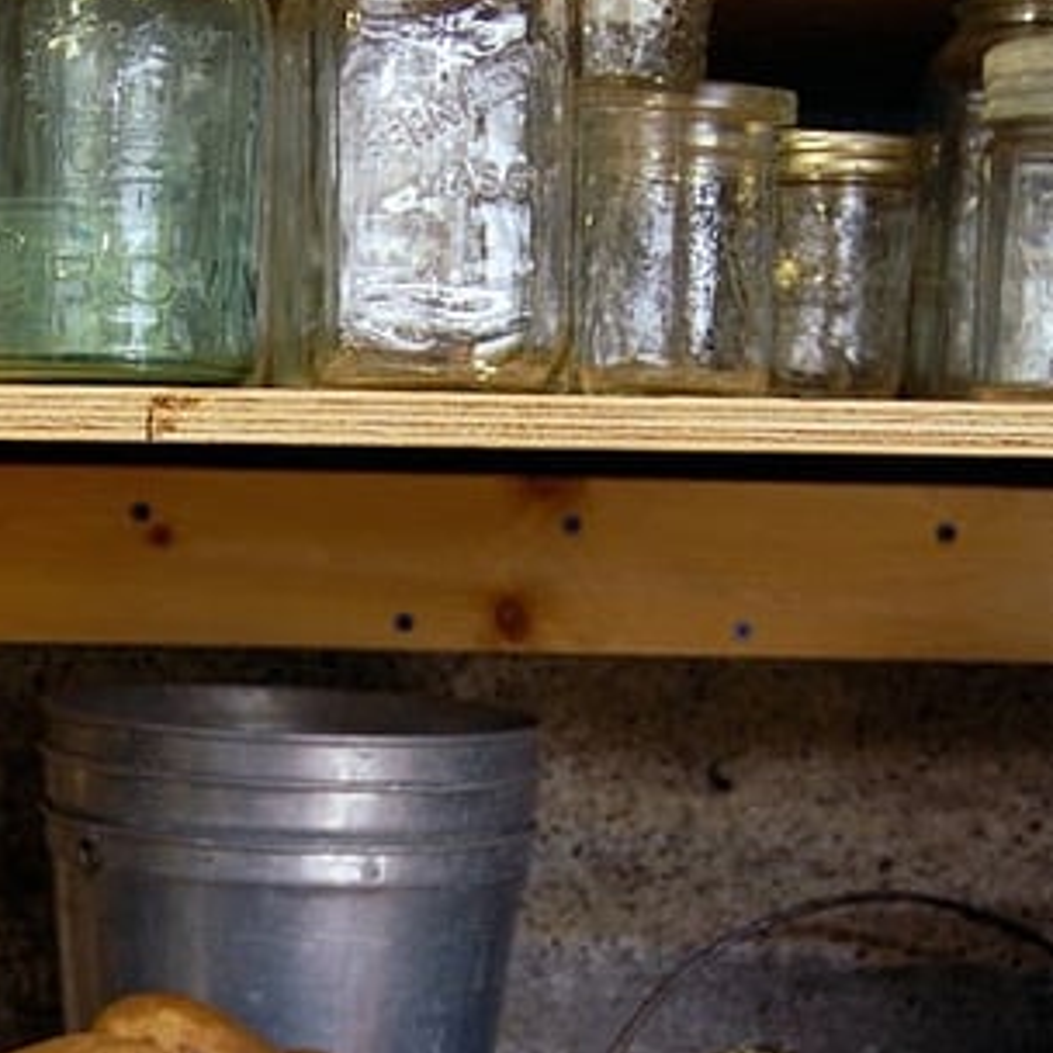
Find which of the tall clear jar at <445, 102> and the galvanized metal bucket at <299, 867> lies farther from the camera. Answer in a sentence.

The more distant is the galvanized metal bucket.

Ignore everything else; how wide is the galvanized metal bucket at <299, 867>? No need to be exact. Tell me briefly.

Something like 0.2m.

